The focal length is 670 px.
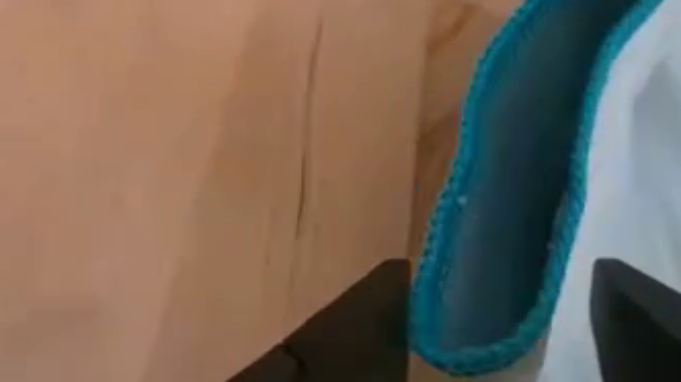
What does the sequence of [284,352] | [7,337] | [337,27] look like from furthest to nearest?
[337,27] > [7,337] > [284,352]

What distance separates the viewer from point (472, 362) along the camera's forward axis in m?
0.094

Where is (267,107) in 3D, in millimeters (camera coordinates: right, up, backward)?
(-15, 18, -150)

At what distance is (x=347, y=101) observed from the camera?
159 millimetres

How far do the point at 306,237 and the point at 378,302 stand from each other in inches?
2.11

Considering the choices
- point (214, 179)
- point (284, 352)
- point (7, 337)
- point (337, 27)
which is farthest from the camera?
point (337, 27)

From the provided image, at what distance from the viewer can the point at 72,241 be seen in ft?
0.406

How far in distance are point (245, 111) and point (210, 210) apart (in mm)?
25

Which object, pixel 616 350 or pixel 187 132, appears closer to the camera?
pixel 616 350

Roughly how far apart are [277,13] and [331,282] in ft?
0.225

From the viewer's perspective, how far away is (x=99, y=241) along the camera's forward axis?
0.125 meters

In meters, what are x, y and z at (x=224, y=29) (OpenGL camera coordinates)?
(-0.026, 0.037, -0.156)

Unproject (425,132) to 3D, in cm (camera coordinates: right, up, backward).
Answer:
(2.1, 1.4, -16.3)

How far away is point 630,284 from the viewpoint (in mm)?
90

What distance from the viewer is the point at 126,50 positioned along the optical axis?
14.5 cm

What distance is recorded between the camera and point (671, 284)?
0.550 feet

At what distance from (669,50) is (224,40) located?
15.7 centimetres

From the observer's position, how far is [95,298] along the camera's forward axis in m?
0.120

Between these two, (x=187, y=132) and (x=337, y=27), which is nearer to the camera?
(x=187, y=132)

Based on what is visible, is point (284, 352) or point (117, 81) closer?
point (284, 352)

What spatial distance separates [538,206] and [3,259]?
0.089 m

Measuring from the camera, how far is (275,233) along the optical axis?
13.7cm
